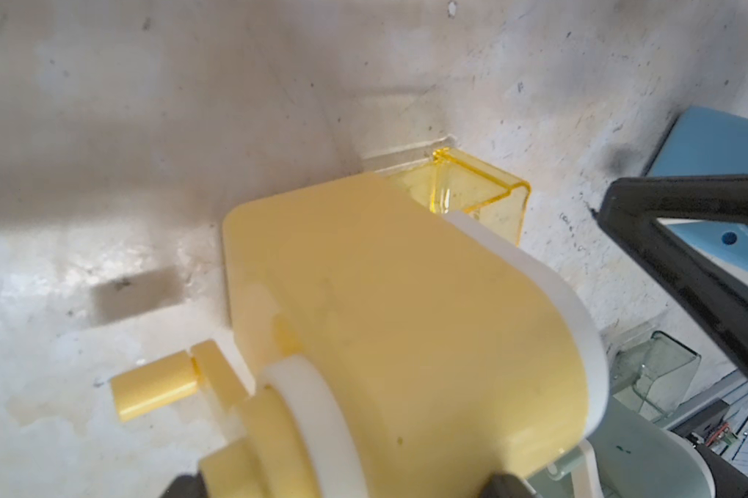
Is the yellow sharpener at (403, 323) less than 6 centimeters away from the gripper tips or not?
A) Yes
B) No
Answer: A
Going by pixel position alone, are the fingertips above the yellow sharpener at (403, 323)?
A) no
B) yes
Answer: A
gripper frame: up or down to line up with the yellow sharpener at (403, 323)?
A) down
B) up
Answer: B
